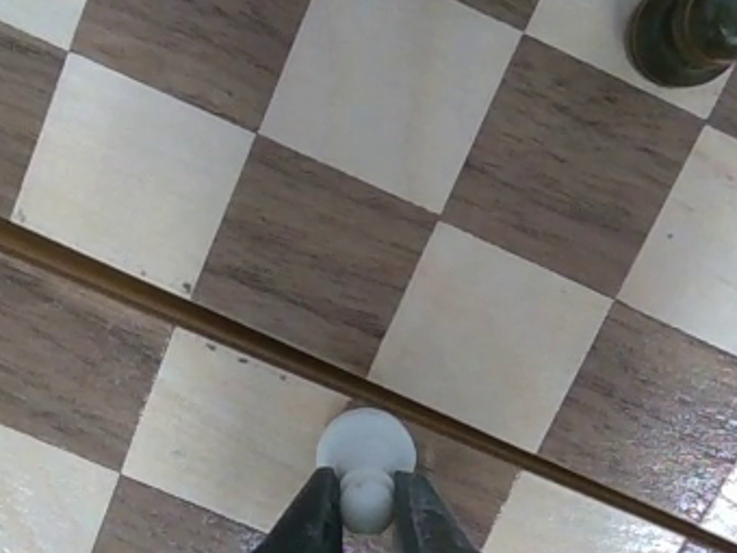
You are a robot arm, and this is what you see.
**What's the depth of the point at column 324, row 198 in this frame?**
14.7 centimetres

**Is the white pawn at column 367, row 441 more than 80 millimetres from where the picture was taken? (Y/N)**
Y

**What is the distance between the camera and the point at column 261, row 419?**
15.3 centimetres

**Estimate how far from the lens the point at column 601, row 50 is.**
14.3 centimetres

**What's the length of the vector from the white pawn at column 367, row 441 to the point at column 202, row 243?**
4.1 centimetres

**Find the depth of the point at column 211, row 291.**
15.0 centimetres

